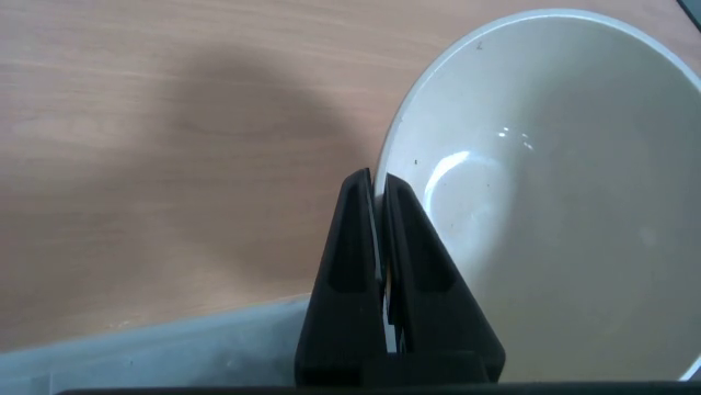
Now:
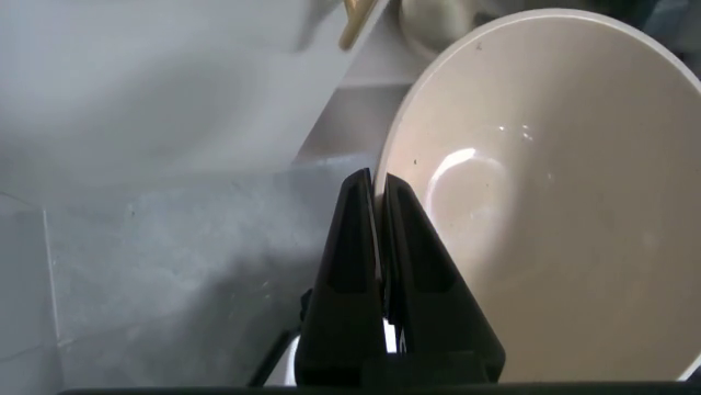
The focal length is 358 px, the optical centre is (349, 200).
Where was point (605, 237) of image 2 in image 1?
out of view
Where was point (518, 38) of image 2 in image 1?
moved
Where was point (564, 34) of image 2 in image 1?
moved
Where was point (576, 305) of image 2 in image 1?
out of view
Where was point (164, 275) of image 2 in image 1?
out of view
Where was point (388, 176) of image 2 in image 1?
on the gripper
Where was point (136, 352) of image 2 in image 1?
out of view
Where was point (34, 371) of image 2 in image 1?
out of view
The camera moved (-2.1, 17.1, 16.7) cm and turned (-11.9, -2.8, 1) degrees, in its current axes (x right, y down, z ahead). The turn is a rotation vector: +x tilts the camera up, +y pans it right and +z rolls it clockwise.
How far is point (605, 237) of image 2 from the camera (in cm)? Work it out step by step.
In image 1: out of view, so can't triangulate
Depth ≈ 16.1 cm
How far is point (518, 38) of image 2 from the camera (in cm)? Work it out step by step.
In image 1: it moved, so can't triangulate
Depth ≈ 12.9 cm
